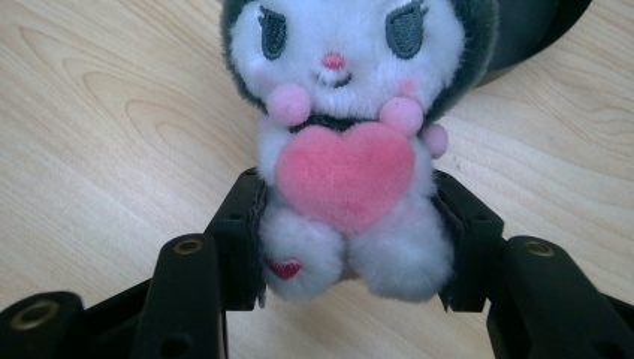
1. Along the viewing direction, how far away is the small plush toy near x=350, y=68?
0.063 metres.
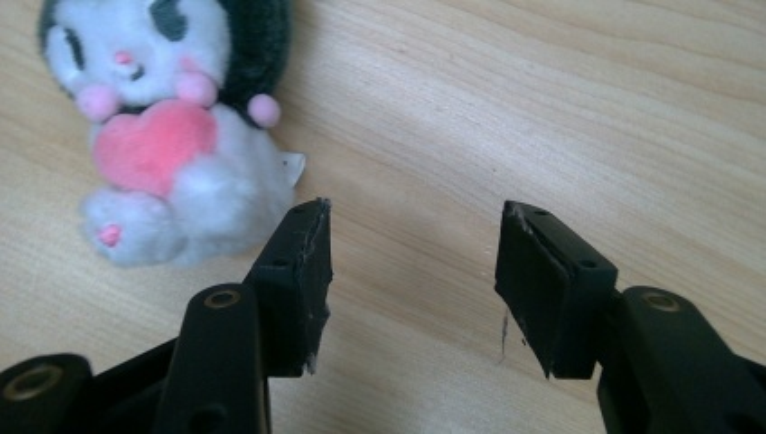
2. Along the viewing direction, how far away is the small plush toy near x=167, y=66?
0.105 metres.
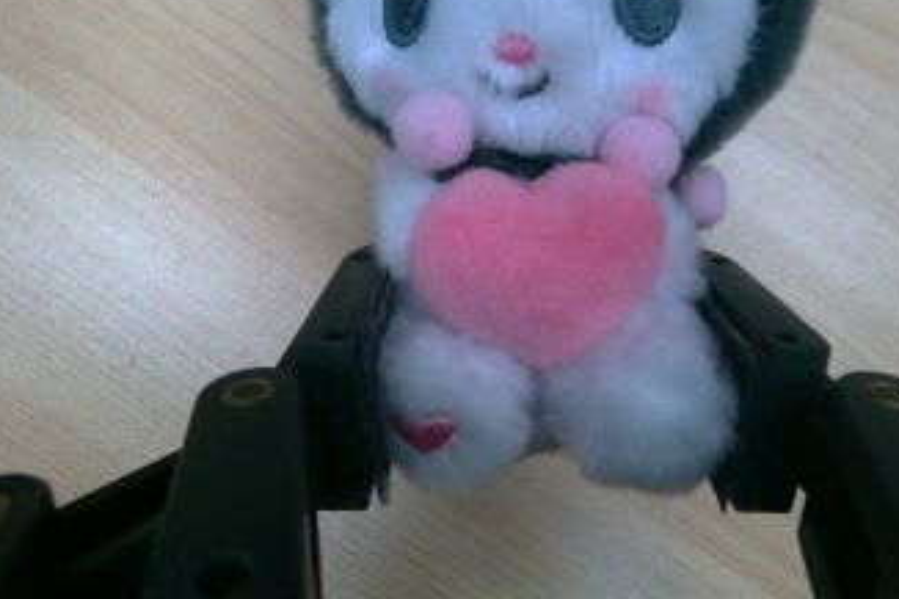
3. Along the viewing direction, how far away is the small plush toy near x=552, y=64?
0.063 metres.
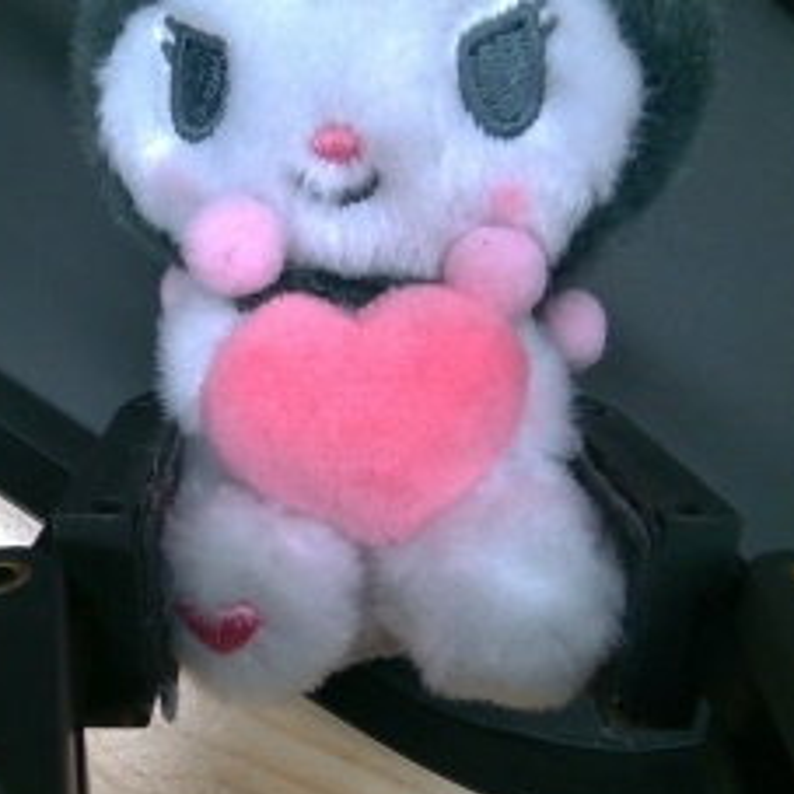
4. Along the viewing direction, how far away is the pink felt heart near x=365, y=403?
0.060 metres.
